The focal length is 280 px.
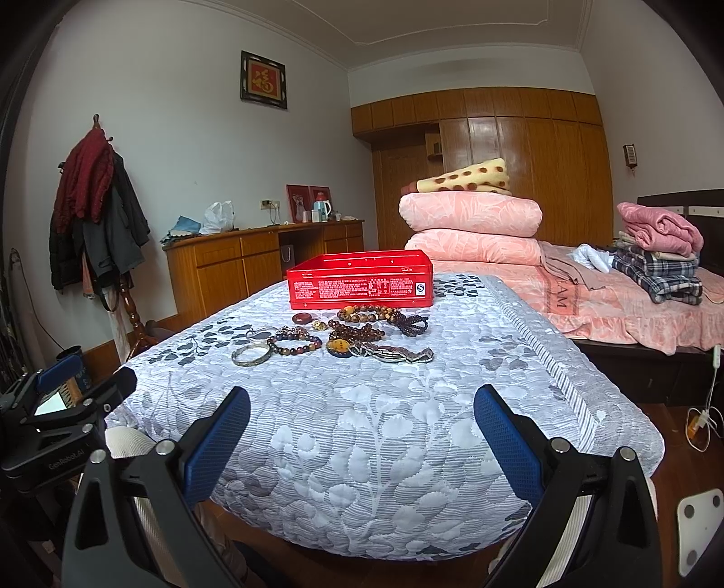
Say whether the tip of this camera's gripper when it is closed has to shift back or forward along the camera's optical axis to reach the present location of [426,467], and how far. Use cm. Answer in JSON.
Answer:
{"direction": "forward", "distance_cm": 2.9}

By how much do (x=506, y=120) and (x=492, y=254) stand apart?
9.644 feet

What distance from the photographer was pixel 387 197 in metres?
4.281

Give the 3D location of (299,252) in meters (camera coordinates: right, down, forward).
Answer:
(-0.617, -0.557, 2.677)

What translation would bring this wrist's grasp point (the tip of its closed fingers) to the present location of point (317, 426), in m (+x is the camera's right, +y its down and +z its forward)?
(-0.033, 0.049, 0.057)

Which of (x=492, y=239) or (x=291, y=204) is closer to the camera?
(x=492, y=239)

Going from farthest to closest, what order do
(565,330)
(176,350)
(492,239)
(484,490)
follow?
1. (492,239)
2. (565,330)
3. (176,350)
4. (484,490)

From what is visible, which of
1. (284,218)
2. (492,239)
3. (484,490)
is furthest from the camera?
(284,218)

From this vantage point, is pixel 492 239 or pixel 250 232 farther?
pixel 250 232

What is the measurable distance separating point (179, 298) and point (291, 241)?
46.84 inches

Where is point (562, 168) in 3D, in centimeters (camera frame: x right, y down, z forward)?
(248.0, -173.7, 244.7)

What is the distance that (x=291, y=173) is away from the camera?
107.40 inches

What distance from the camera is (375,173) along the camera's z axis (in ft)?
13.969

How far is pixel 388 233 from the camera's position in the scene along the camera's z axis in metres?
4.446

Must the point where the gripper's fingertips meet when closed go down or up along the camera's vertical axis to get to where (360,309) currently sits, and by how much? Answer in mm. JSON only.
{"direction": "up", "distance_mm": 35}

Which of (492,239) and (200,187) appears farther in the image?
(200,187)

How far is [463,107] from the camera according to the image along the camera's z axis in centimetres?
279.1

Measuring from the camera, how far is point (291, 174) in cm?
272.8

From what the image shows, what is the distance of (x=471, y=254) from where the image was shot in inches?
43.79

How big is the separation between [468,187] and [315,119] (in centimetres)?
281.5

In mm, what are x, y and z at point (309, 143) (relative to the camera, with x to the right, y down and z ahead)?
(-638, -1990, 2899)

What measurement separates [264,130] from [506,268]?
102.94 inches

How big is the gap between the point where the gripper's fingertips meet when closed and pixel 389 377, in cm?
12.1

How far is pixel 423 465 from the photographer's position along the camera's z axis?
160mm

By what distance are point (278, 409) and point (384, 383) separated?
0.091 metres

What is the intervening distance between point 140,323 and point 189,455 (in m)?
1.774

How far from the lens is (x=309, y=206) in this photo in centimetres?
304.5
